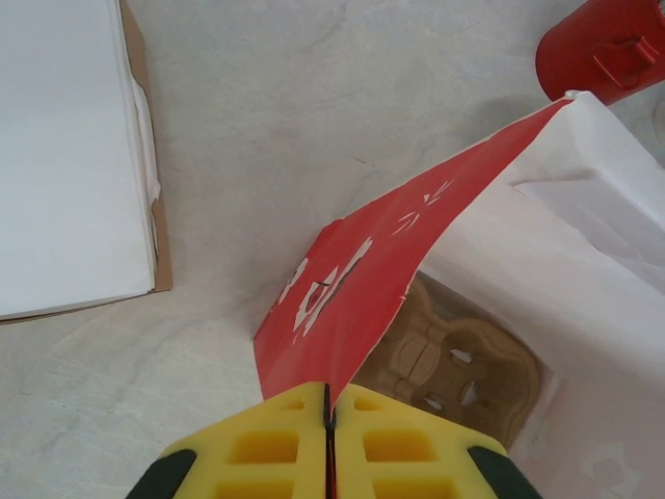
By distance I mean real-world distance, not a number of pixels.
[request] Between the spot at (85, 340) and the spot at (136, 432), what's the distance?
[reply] About 8 centimetres
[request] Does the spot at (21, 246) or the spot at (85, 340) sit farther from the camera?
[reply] The spot at (85, 340)
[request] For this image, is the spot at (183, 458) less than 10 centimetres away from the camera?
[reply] Yep
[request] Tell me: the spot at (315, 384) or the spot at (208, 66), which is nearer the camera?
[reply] The spot at (315, 384)
